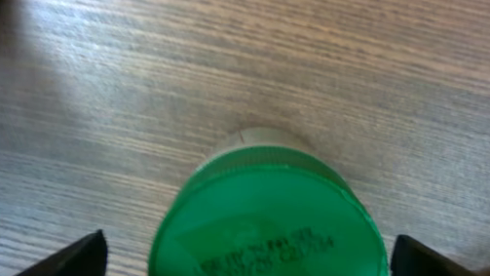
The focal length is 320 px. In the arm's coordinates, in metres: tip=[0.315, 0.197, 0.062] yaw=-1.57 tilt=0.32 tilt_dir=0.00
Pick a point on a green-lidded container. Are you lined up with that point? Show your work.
Green-lidded container: pixel (267, 214)
Going straight down, the gripper lands at: (248, 250)
Error right in the image ≈ 0.005 m
Error up in the image ≈ 0.015 m
Image right, in the arm's axes = (cos(yaw), sin(yaw)) = (cos(-1.57), sin(-1.57)) = (0.001, -1.000)
Image up, in the arm's axes = (-sin(yaw), cos(yaw)) = (1.000, 0.001)
Move = error right · image right + error up · image up = 0.005 · (0.001, -1.000) + 0.015 · (1.000, 0.001) = (0.015, -0.005) m
Goal = tip + move = (0.315, 0.197) + (0.015, -0.005) = (0.330, 0.192) m
Distance to move = √(0.015² + (-0.005)²) = 0.016 m
Lined up (within 0.02 m)? 0.016 < 0.02, so yes
